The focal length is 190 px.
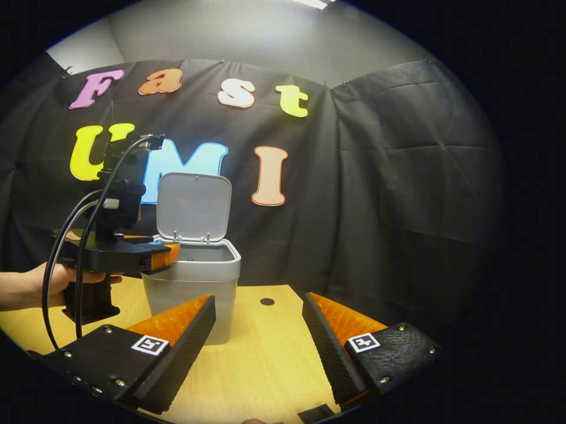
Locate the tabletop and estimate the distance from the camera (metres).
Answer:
[265, 353], 0.368 metres

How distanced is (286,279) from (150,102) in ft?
3.960

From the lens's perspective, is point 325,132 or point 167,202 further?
point 325,132

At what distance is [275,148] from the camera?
85.1 centimetres

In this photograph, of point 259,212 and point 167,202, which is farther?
point 259,212

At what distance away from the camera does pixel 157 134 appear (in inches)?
23.70

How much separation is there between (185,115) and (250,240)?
71.4 cm

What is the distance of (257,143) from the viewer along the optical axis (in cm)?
81.1

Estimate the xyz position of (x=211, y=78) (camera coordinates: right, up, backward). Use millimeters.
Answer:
(-340, 803, -691)

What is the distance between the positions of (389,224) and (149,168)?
41.81 inches

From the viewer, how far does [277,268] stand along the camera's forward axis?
0.871 metres

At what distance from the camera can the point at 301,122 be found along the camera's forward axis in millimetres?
918

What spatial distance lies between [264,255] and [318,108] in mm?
995

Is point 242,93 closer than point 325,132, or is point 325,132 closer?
point 242,93

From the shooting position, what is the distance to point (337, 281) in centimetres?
90.7

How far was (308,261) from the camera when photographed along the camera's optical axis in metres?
0.928

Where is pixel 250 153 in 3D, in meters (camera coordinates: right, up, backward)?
(-0.141, 0.296, -0.796)

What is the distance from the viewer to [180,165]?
2.150 ft
